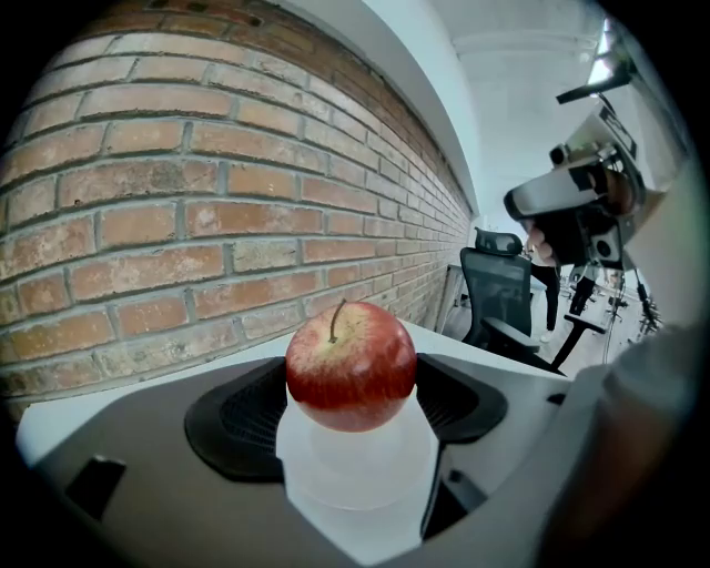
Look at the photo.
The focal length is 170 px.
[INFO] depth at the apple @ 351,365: 64 millimetres.
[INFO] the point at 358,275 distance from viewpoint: 438 millimetres.
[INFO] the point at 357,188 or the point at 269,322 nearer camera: The point at 269,322.
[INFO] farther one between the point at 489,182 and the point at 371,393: The point at 489,182.
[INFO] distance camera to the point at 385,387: 63 millimetres.
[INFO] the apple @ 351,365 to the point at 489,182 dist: 2907 millimetres.
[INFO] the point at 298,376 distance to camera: 68 millimetres.
